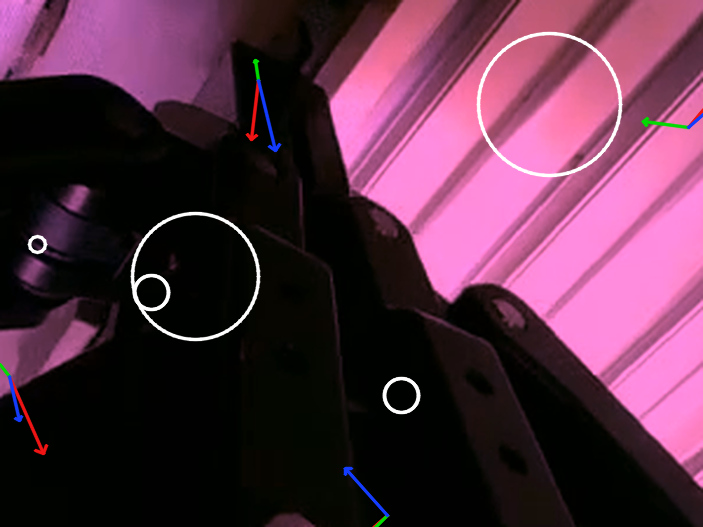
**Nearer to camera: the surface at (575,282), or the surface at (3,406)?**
The surface at (3,406)

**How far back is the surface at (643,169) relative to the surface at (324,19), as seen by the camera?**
43mm

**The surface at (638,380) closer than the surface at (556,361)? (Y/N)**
N

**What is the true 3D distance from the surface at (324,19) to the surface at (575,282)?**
89mm

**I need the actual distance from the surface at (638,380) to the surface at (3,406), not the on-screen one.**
180mm

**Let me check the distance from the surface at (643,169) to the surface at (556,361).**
89mm

